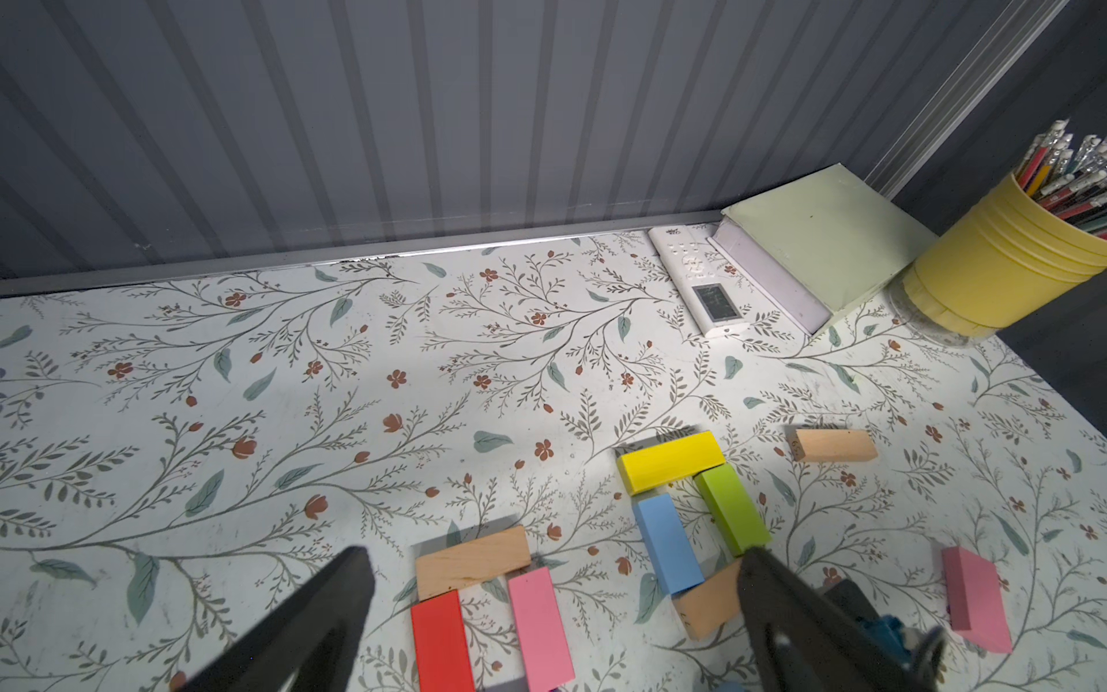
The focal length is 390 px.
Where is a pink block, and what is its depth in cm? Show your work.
Location: (539, 628)
Edges: (518, 636), (563, 625)
Size in the image = sqrt((563 - 518)^2 + (636 - 625)^2) = 46 px
Real size: about 2.9 cm
Distance from the camera = focal length * real size / size in the image = 390 * 2.9 / 46 = 24.6 cm
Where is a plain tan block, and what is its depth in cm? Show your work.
Location: (470, 563)
Edges: (417, 579), (528, 546)
Size in the image = sqrt((528 - 417)^2 + (579 - 546)^2) = 116 px
Real size: about 7.5 cm
Distance from the camera = focal length * real size / size in the image = 390 * 7.5 / 116 = 25.2 cm
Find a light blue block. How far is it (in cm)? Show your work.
Location: (678, 570)
Edges: (647, 550), (686, 536)
Size in the image = sqrt((686 - 647)^2 + (550 - 536)^2) = 41 px
Real size: about 3.2 cm
Distance from the camera = focal length * real size / size in the image = 390 * 3.2 / 41 = 30.4 cm
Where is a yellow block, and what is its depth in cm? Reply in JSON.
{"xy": [666, 462], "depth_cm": 32.2}
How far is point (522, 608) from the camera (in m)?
0.252
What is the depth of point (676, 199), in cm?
55.9
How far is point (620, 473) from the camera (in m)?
0.326
